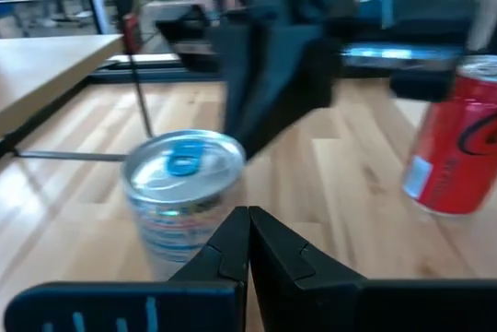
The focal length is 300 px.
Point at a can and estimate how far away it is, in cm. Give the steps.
Pixel: (183, 193)
Edges: (134, 217), (239, 179)
Apparent size = √((239 − 134)² + (217 − 179)²) = 112 px
True size ≈ 5.3 cm
Distance = focal length × true size ÷ apparent size = 300 × 5.3 ÷ 112 = 14.2 cm
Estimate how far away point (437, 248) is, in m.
0.24
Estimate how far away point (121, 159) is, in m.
0.37
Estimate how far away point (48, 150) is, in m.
0.40
